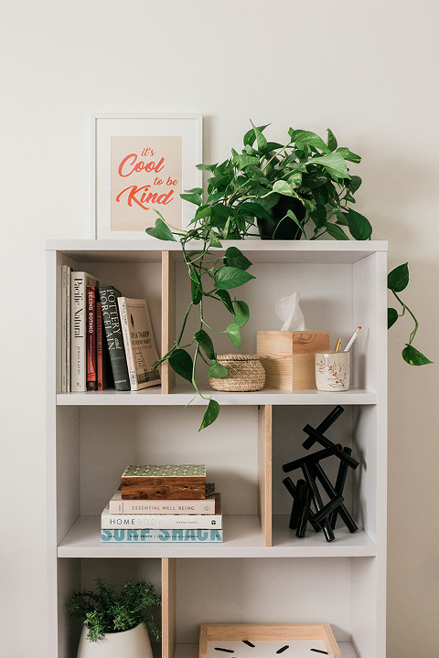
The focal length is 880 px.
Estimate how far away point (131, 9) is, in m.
2.321
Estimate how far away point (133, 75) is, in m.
2.320
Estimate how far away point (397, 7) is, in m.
2.328
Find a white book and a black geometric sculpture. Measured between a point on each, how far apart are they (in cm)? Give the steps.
White book: at (65, 328), depth ≈ 209.2 cm
Black geometric sculpture: at (320, 478), depth ≈ 218.9 cm
Offset across the image ≈ 71.8 cm
Depth offset = 218.9 − 209.2 = 9.7 cm
Straight-line distance = √(offset across the image² + depth offset²) = √(71.8² + 9.7²) = 72.5 cm
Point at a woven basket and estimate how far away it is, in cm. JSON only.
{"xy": [240, 373], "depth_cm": 209.6}
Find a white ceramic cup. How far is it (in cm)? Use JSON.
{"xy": [332, 371], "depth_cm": 209.3}
